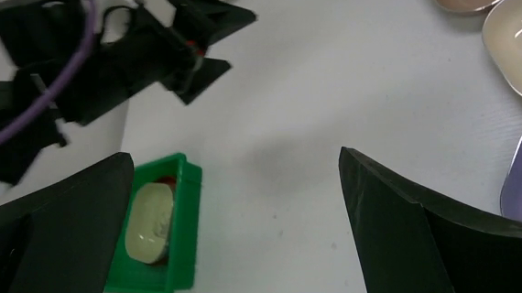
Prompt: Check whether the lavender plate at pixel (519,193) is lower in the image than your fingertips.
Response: Yes.

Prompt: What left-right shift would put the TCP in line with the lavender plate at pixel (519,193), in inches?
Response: Should be 10.4in to the right.

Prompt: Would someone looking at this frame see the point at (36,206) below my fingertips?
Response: Yes.

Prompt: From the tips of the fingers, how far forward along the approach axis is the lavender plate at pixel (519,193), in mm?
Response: 76mm ahead.

